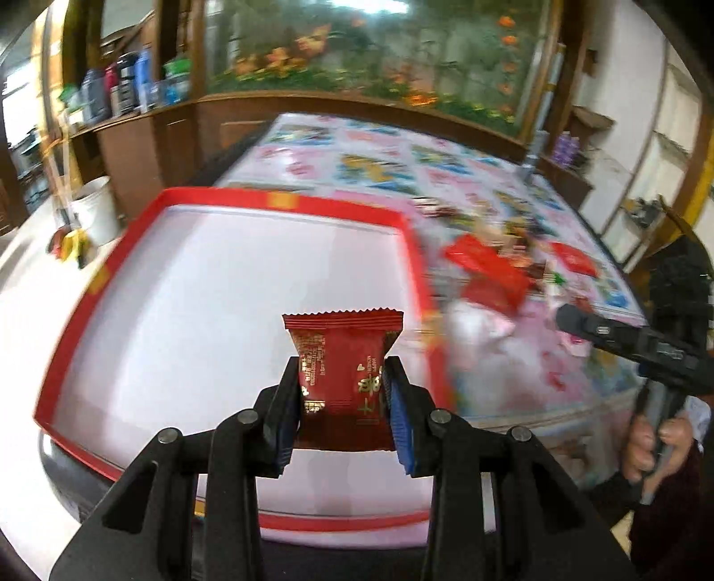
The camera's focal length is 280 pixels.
* **range to the spot at pixel (408,101) (inches):** 45
* **the spot at pixel (371,141) camera depth (inches):** 20
* **closer to camera (the spot at pixel (269,187) vs the spot at pixel (140,302)):** spot at pixel (140,302)
* **depth reading for the spot at pixel (282,97) (inches):** 41
